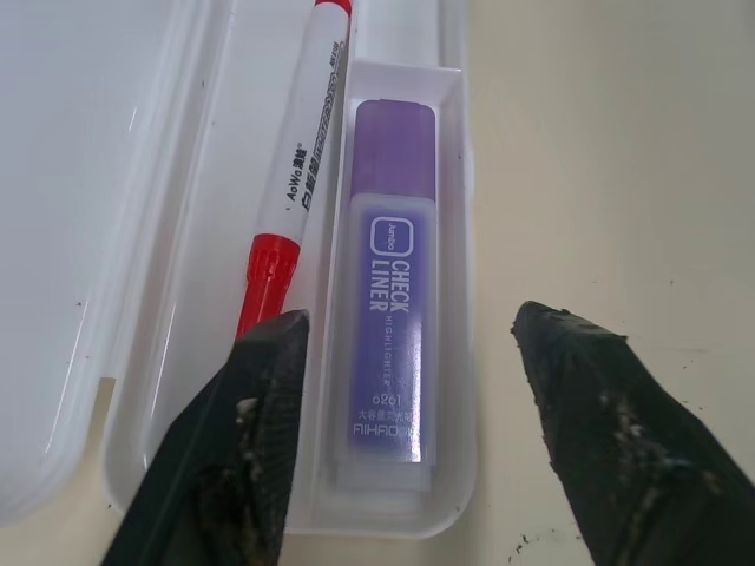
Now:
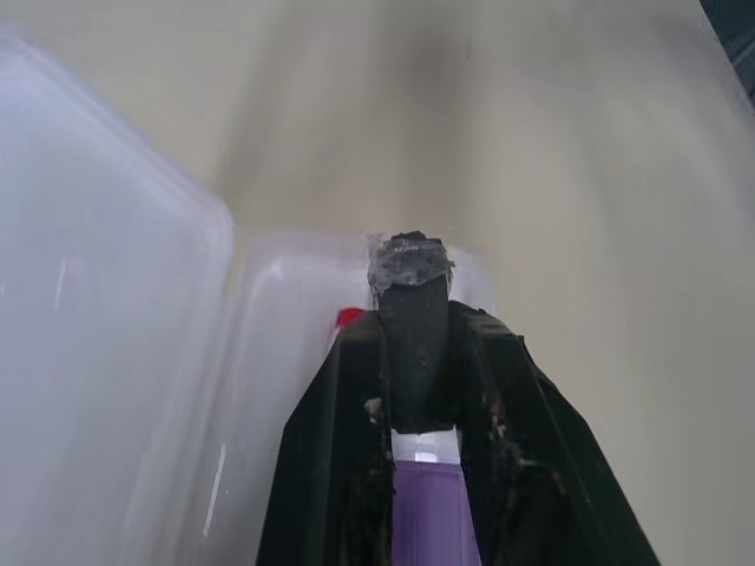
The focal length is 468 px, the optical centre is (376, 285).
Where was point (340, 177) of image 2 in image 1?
out of view
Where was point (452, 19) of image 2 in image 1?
out of view
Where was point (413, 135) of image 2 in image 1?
out of view
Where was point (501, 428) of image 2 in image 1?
on the gripper
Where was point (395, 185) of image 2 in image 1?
out of view
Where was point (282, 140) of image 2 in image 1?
out of view
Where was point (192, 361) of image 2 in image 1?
[184, 42]
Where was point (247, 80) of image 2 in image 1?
out of view
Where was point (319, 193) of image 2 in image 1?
out of view
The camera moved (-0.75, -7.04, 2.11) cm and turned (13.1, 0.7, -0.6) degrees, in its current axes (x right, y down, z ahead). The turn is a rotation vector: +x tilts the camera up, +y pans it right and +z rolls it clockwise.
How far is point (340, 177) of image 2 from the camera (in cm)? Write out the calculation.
In image 1: out of view, so can't triangulate
Estimated depth ≈ 21.2 cm
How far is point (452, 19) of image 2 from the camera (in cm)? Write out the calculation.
In image 1: out of view, so can't triangulate
Estimated depth ≈ 29.4 cm
